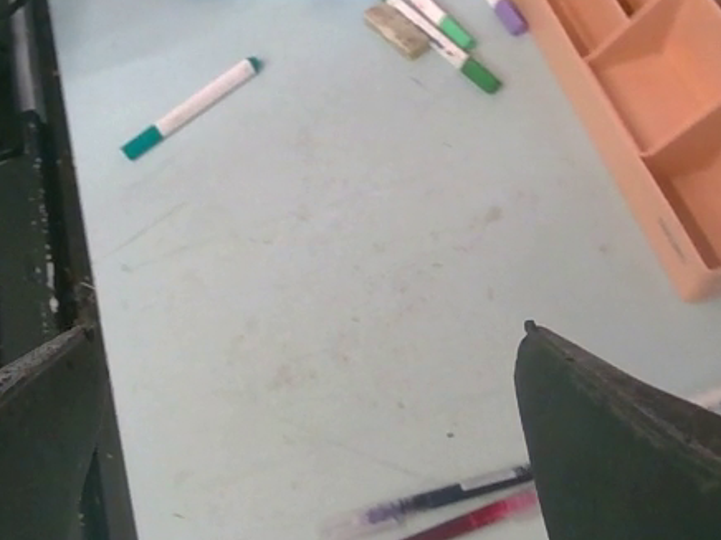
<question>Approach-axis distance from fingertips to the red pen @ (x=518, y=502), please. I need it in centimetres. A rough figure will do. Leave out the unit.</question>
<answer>6</answer>
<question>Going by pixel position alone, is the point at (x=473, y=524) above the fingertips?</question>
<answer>no</answer>
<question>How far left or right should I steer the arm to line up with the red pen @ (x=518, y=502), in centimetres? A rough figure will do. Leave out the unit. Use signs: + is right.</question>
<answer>11</answer>
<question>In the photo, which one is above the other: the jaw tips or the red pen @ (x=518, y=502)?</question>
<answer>the jaw tips</answer>
